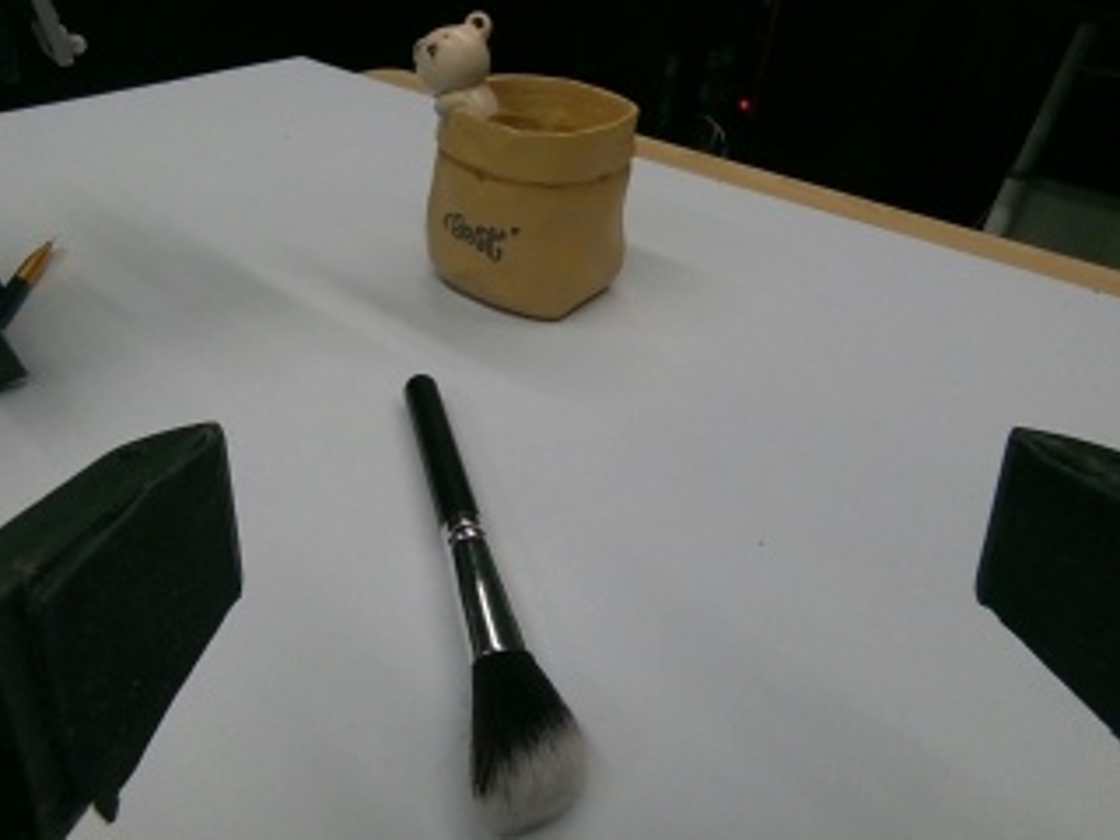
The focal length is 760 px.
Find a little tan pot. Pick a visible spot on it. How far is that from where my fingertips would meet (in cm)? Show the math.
Where the fingertips would meet: pixel (597, 464), depth ≈ 11.2 cm
Little tan pot: pixel (533, 194), depth ≈ 27.9 cm
Ahead = object depth - fingertip depth = 27.9 - 11.2 = 16.7 cm
Right of the fingertips ≈ -1.0 cm
Down from the fingertips ≈ -8.9 cm
Straight-line distance = √(ahead² + right² + down²) = √(16.7² + (-1.0)² + (-8.9)²) = 18.9 cm
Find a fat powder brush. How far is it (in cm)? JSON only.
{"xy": [474, 579], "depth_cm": 18.9}
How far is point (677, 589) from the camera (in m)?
0.203
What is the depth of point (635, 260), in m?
0.362
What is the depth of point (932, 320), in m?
0.328
